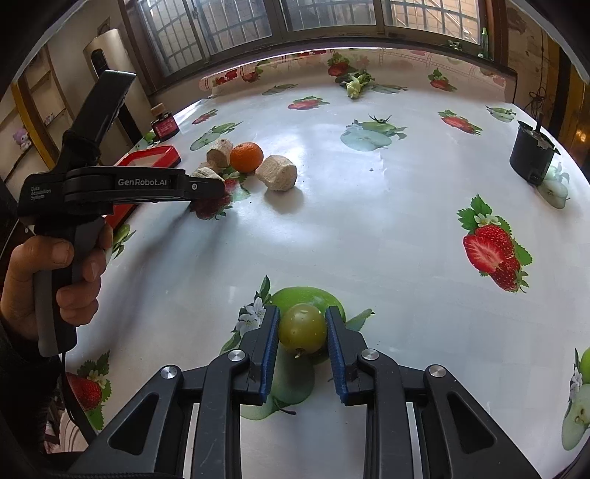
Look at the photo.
Prompt: How much farther than the spot at (304,287) is the spot at (304,176) from the camera? Answer in a sentence.
Response: The distance from the camera to the spot at (304,176) minus the distance to the spot at (304,287) comes out to 67 millimeters.

Prompt: farther from camera: the spot at (216,158) or the spot at (121,296)? Answer in a sentence.
Response: Checking the spot at (216,158) against the spot at (121,296), the farther from the camera turns out to be the spot at (216,158).

Prompt: Where along the depth axis is the spot at (442,255), counting from the camera? Answer in a sentence.
Response: Measured from the camera, the spot at (442,255) is 138 millimeters away.

